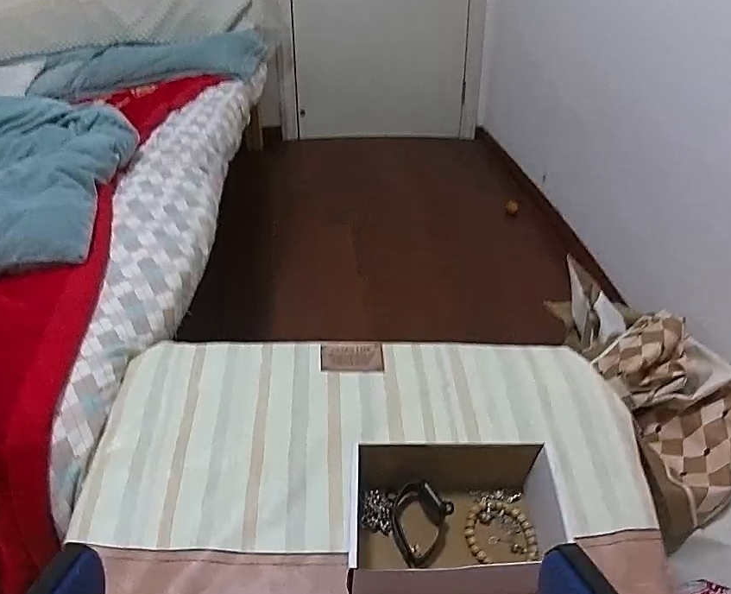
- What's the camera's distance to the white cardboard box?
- About 36.9 cm.
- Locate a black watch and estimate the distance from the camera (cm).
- (419, 522), 45.8 cm
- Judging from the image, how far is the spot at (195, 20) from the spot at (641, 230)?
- It's about 185.1 cm.
